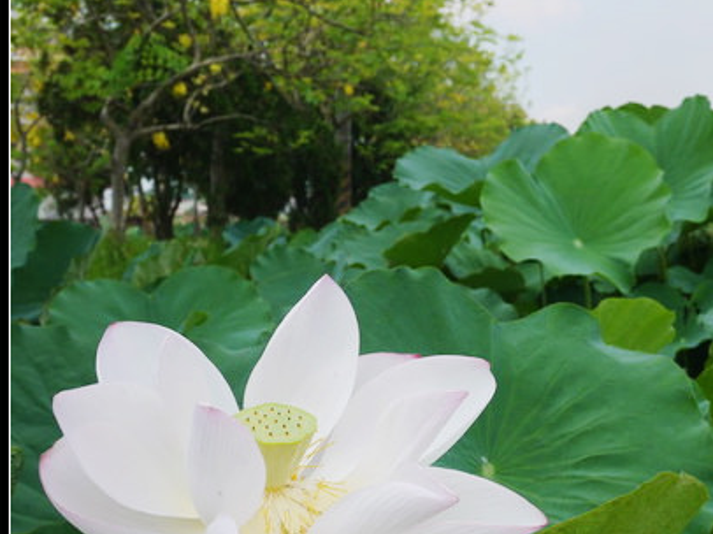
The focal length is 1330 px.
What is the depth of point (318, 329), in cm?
66.6
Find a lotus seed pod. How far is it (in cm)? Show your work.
Location: (280, 438)
Endpoints: (271, 403), (290, 478)
Apparent span = sqrt((290 - 271)**2 + (478 - 403)**2) = 77 px
Actual span ~ 3.7 cm
Distance from the camera = focal length * actual span / apparent span = 1330 * 3.7 / 77 = 63.9 cm
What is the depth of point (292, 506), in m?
0.64
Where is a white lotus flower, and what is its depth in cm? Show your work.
Location: (283, 464)
Endpoints: (62, 429), (543, 517)
Apparent span = sqrt((543 - 62)**2 + (517 - 429)**2) = 489 px
Actual span ~ 22.6 cm
Distance from the camera = focal length * actual span / apparent span = 1330 * 22.6 / 489 = 61.5 cm
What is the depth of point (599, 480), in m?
0.87
